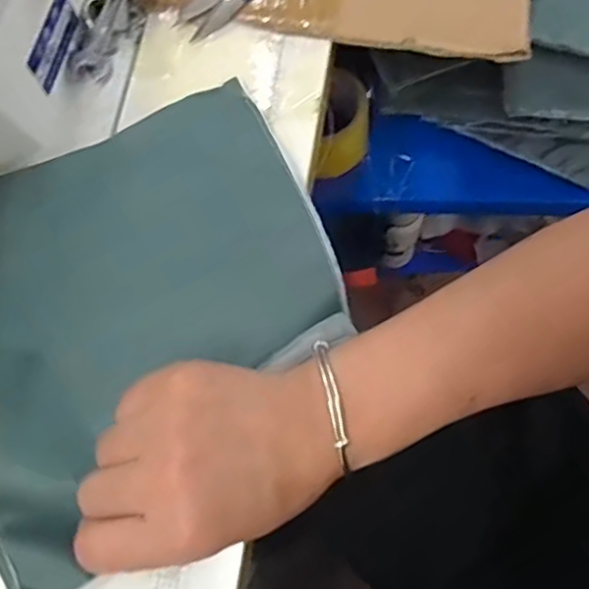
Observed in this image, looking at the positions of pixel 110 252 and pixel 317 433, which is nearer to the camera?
pixel 317 433

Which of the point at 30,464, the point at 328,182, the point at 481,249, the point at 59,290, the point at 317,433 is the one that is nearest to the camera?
the point at 317,433

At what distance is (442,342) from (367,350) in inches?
1.43

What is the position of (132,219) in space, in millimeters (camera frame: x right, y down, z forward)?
(-92, -43, 357)

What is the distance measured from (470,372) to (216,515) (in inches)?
5.12

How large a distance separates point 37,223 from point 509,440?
38.4 cm

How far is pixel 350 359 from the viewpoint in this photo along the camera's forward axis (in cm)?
28.6

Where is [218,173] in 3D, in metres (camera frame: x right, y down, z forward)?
(-0.044, -0.071, 0.361)

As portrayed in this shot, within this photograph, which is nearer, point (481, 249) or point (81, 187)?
point (81, 187)

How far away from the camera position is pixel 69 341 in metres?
0.330

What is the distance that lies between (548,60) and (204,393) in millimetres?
437

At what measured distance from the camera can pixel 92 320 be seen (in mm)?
337

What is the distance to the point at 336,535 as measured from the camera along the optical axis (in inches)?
19.94

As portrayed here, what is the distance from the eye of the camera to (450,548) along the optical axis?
502mm

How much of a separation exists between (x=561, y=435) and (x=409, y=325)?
26.1 centimetres

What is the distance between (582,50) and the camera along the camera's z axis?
0.495 meters

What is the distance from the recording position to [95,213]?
0.356m

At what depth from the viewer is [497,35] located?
39.0cm

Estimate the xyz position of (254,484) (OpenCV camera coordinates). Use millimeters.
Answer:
(-16, 77, 256)

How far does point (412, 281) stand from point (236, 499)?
861 millimetres

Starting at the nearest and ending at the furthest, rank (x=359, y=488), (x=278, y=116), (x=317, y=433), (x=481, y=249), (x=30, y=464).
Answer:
(x=317, y=433)
(x=30, y=464)
(x=278, y=116)
(x=359, y=488)
(x=481, y=249)

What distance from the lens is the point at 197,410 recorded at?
25.4 centimetres
